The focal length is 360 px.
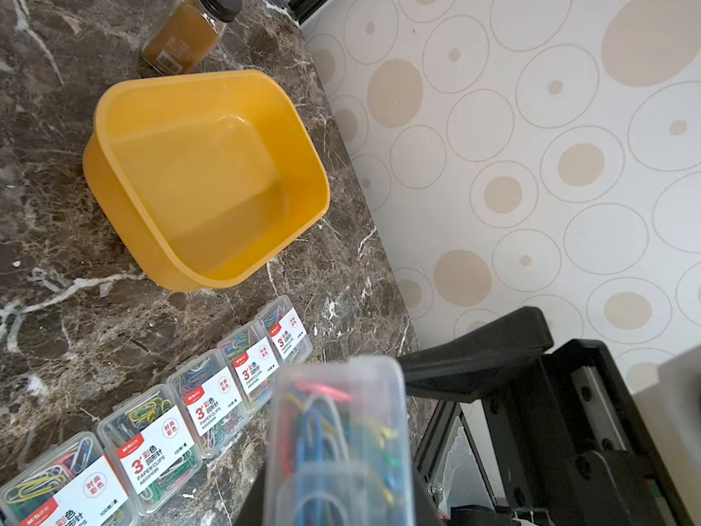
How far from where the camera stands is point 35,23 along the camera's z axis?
0.929ft

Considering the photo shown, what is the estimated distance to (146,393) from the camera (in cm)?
26.4

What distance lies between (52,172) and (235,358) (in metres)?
0.198

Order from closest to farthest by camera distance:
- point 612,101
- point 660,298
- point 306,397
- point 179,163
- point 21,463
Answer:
point 306,397, point 21,463, point 179,163, point 612,101, point 660,298

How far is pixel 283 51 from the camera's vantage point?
569 millimetres

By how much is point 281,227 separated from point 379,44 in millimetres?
410

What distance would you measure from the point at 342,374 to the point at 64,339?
10.59 inches

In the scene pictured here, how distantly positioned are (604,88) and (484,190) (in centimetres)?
20.1

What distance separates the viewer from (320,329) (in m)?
0.468

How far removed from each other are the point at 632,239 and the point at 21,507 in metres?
0.725

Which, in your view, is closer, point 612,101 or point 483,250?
point 612,101

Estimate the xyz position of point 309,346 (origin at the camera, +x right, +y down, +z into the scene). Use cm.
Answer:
(-4.8, 9.0, 41.7)

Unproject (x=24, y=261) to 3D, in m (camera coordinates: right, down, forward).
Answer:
(-0.222, -0.001, 0.238)

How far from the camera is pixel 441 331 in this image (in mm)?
741

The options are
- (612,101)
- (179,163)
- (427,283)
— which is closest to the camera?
(179,163)

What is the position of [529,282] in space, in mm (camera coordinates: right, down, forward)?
(309, 32, 642)

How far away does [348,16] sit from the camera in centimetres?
65.7

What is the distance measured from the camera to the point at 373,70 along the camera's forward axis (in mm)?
662

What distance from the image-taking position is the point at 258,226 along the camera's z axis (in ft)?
1.373

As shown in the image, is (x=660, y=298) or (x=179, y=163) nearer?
(x=179, y=163)

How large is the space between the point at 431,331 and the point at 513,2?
0.535 metres

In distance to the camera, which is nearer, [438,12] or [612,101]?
[612,101]

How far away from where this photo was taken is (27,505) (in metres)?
0.194
